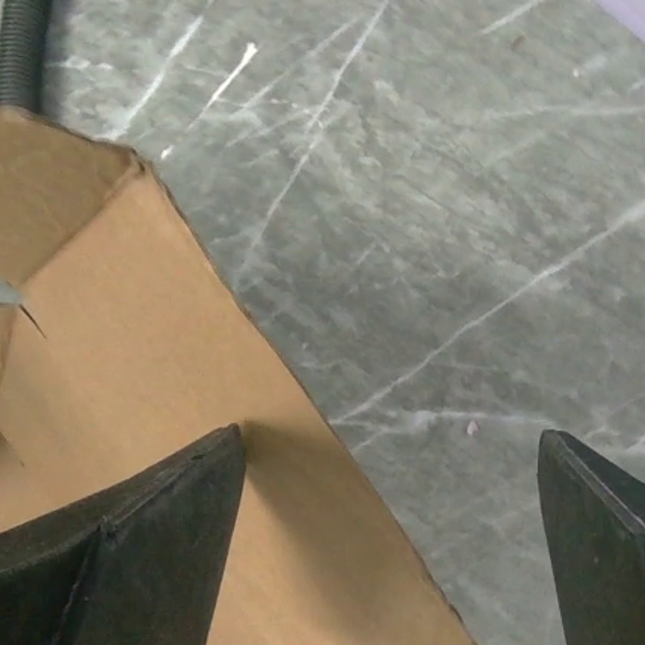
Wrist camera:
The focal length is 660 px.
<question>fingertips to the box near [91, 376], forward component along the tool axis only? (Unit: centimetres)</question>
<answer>2.1 cm more.</answer>
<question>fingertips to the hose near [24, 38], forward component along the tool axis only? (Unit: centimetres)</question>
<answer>32.2 cm more.</answer>
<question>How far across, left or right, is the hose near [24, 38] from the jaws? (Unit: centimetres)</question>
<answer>23.5 cm left to line up with the hose near [24, 38].</answer>
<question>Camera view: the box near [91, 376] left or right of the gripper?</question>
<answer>left</answer>
